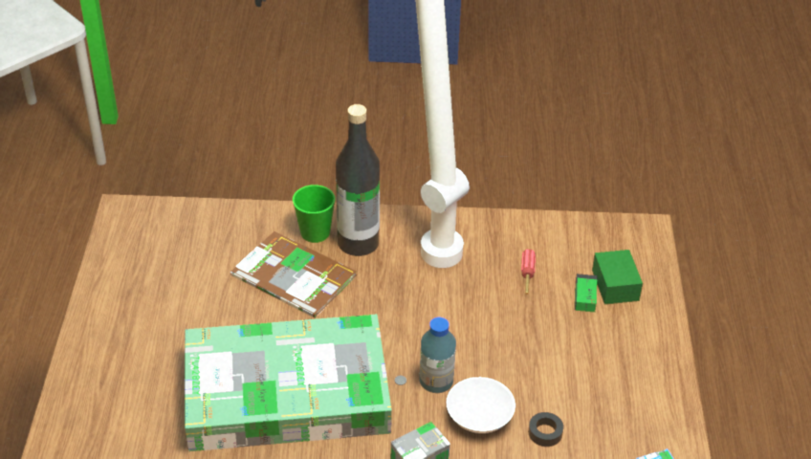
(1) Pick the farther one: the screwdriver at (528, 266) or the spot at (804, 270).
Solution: spot at (804, 270)
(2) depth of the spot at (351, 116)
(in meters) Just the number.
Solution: 2.16
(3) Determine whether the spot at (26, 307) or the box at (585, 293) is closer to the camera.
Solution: box at (585, 293)
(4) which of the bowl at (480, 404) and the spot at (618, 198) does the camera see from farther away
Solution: spot at (618, 198)
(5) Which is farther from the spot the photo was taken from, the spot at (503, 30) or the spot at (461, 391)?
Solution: spot at (503, 30)
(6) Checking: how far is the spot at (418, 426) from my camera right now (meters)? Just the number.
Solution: 2.06
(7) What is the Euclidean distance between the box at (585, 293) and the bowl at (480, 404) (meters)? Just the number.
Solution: 0.30
